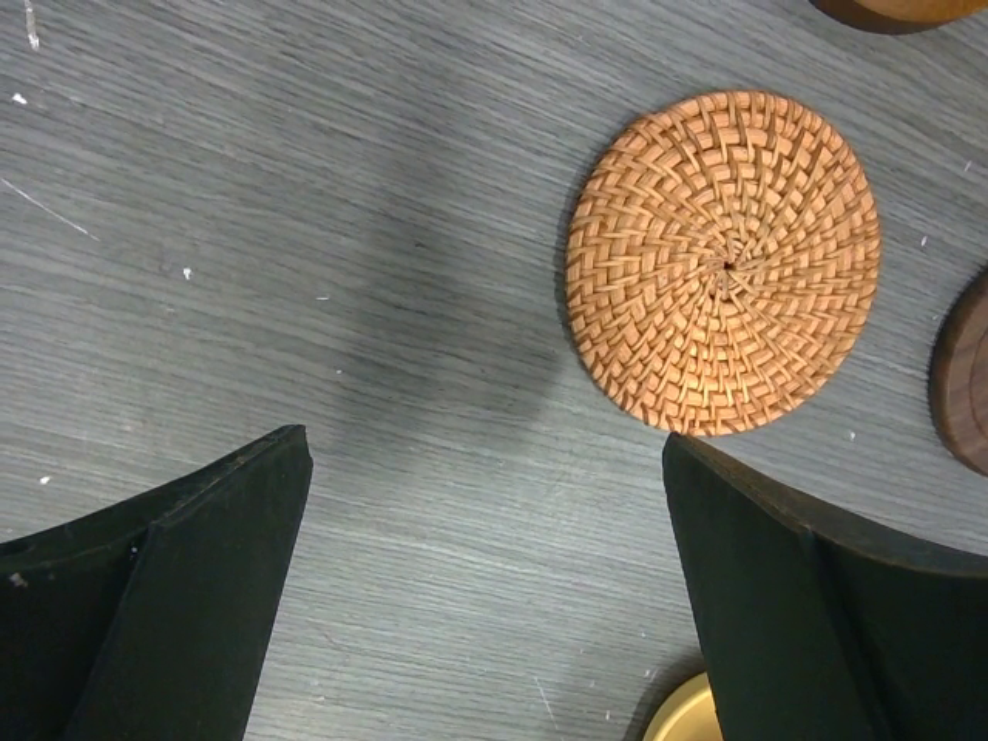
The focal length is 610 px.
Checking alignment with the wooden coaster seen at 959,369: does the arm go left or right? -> right
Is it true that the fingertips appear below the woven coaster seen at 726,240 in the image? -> yes
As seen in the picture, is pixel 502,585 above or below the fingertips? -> below
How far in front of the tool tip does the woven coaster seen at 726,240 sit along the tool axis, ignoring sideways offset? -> ~6.7cm
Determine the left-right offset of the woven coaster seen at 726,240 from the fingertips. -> 7.3cm to the right
